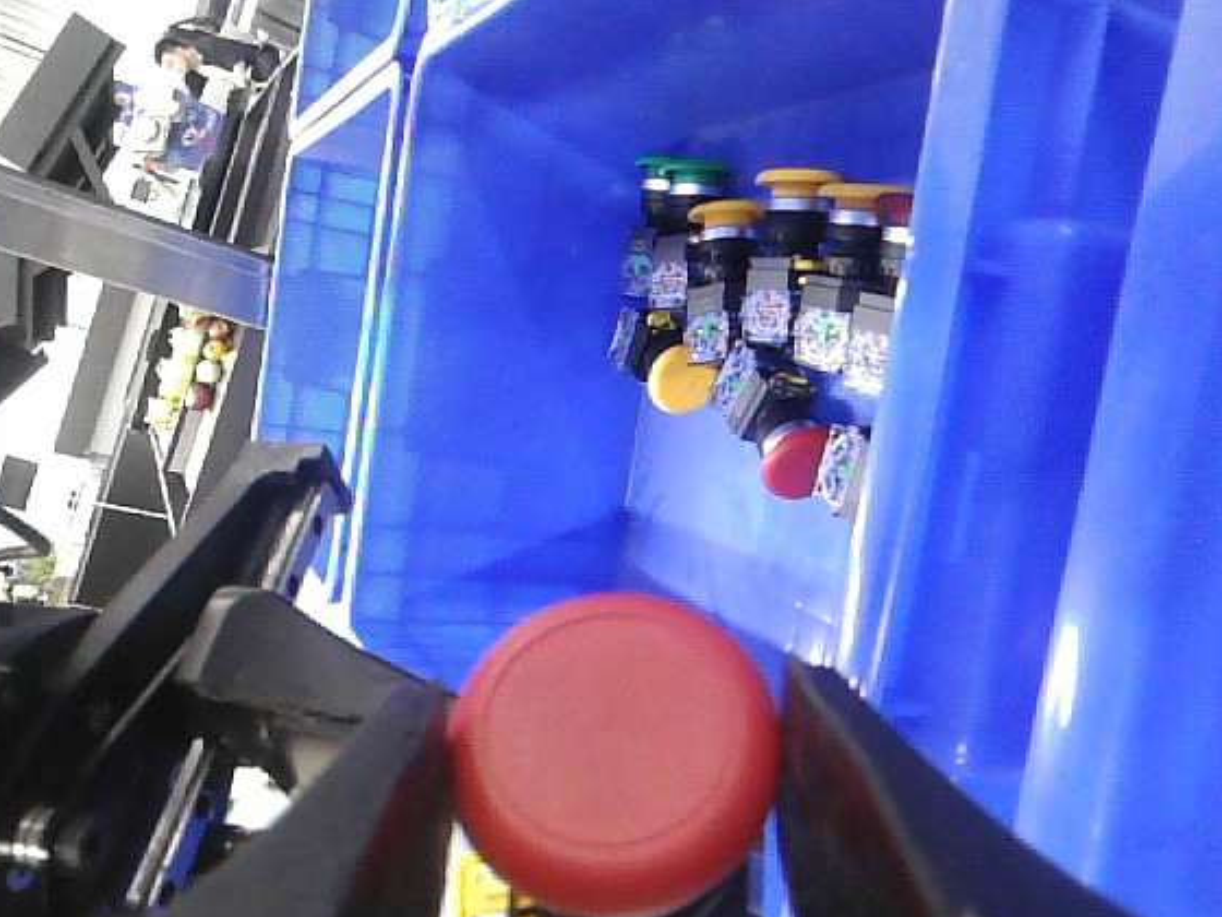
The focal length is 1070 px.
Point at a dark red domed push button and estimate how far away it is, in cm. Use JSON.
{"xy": [612, 732], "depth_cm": 10.6}
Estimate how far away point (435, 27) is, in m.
0.51
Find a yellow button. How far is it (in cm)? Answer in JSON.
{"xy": [679, 387], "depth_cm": 52.7}
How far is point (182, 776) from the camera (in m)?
0.17
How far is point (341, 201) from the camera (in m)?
0.89
